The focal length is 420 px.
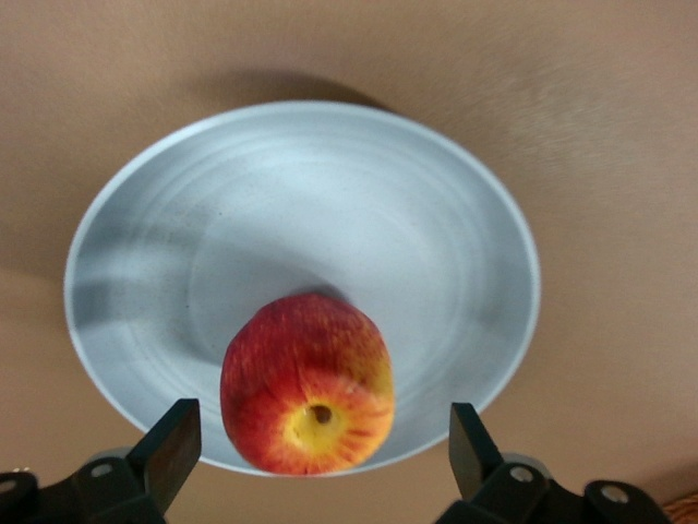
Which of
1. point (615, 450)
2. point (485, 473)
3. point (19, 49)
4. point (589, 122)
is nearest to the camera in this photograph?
point (485, 473)

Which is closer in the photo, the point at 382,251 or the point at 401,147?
the point at 401,147

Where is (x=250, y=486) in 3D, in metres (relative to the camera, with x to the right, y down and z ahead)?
(-0.069, 0.148, 0.283)

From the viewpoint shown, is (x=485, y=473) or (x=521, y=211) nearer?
(x=485, y=473)

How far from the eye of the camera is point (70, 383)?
0.221 m

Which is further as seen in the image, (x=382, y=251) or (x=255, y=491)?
(x=255, y=491)

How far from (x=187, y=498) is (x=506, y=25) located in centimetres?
32.4

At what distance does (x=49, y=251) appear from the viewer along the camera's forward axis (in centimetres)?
18.2

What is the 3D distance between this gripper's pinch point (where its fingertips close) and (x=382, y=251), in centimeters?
7.8

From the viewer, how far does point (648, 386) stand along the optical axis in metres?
0.271

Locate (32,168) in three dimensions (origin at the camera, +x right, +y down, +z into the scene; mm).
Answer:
(-125, -38, 163)

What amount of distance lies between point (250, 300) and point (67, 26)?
0.402ft

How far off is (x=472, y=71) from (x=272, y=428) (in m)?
0.153

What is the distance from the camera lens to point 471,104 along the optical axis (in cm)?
16.7

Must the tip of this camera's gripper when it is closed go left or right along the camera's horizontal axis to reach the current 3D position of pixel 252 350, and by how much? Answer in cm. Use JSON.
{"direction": "left", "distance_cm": 2.7}

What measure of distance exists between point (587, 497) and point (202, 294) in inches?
6.41

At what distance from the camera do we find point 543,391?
26.3 centimetres

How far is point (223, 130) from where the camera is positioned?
0.473 ft

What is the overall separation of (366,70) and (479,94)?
46mm

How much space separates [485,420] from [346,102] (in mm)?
215

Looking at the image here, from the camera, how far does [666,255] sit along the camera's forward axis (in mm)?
217

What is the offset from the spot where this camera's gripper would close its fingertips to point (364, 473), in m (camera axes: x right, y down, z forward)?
(0.019, 0.079, 0.124)

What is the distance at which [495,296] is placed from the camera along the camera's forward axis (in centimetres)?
19.7

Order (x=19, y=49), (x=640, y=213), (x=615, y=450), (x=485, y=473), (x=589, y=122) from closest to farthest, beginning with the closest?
(x=485, y=473), (x=19, y=49), (x=589, y=122), (x=640, y=213), (x=615, y=450)

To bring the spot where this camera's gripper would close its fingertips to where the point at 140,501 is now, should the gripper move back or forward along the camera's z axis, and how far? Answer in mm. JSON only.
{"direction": "back", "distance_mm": 77}

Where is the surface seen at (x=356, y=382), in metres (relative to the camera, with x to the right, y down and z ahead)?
(0.001, 0.042, 0.152)

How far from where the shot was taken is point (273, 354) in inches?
5.99
